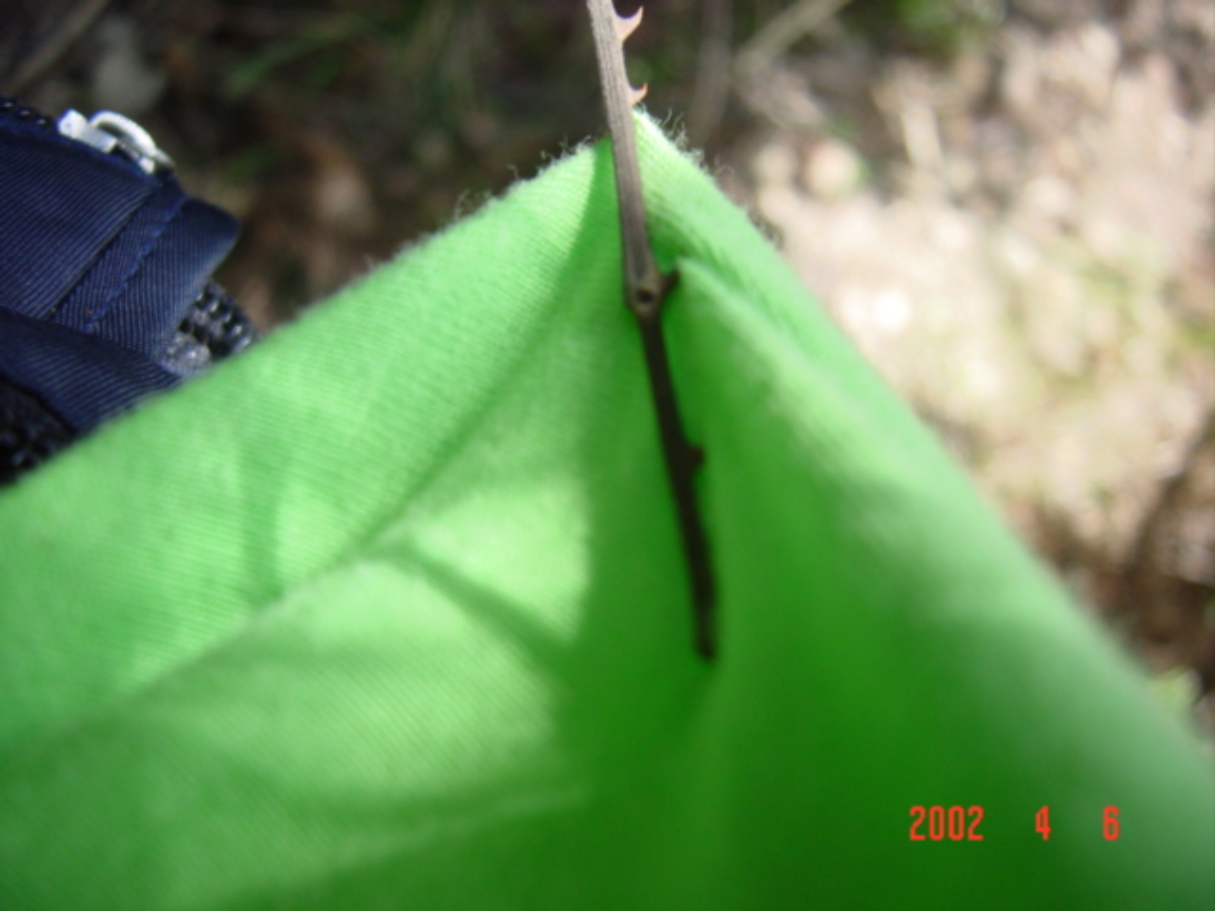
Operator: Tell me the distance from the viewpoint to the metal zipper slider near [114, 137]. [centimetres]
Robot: 13.0
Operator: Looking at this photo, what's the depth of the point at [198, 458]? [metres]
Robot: 0.091
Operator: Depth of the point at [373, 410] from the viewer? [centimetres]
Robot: 9.4
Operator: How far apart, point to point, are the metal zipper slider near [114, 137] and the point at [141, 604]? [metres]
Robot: 0.071
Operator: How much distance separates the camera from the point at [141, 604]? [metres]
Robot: 0.089
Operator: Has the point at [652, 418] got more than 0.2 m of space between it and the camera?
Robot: no
